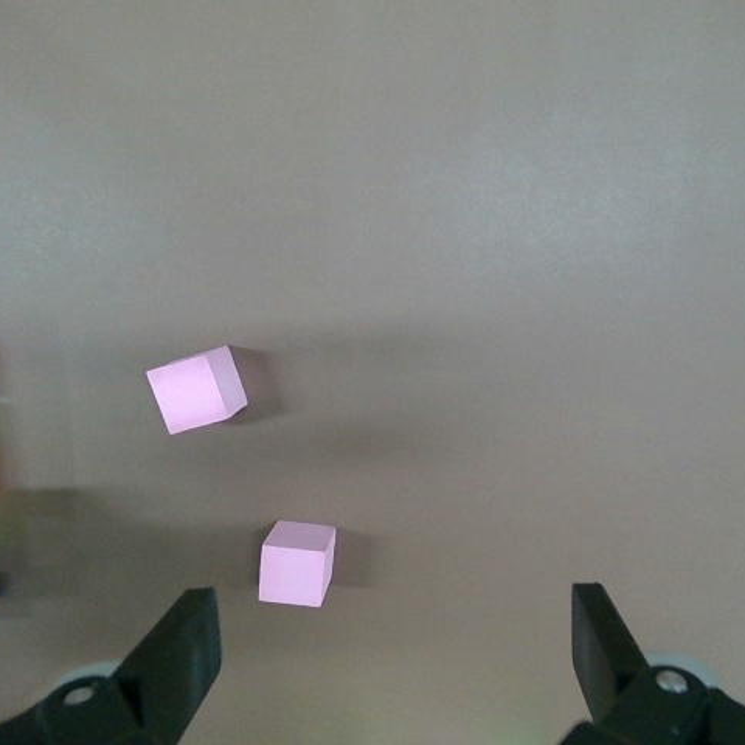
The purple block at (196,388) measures 8 cm across.
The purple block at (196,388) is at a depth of 55 cm.
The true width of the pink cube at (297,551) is 7 cm.
